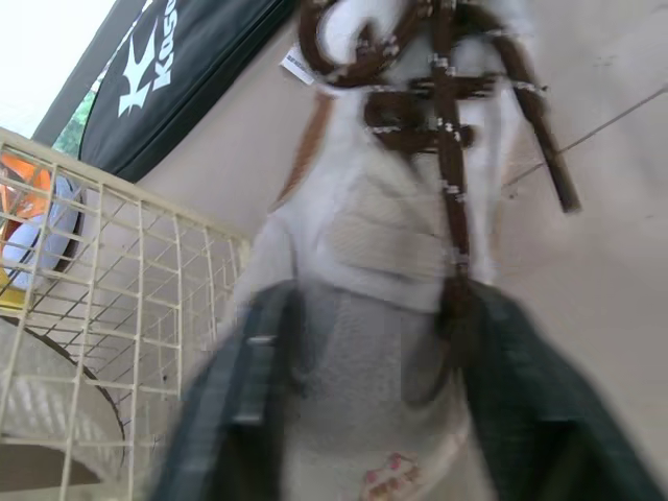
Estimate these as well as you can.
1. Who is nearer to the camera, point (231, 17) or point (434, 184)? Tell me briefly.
Going with point (434, 184).
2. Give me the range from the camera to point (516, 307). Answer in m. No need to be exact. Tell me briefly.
It's about 0.08 m away.
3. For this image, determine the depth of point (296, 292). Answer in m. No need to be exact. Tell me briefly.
That's 0.09 m.
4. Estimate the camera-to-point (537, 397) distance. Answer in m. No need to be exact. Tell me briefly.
I'd say 0.06 m.
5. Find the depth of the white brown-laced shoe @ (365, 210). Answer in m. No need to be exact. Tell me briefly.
It's about 0.09 m away.
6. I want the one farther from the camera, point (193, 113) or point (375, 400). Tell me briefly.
My answer is point (193, 113).
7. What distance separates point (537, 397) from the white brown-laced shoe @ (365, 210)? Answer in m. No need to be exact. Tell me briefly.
Roughly 0.05 m in a straight line.
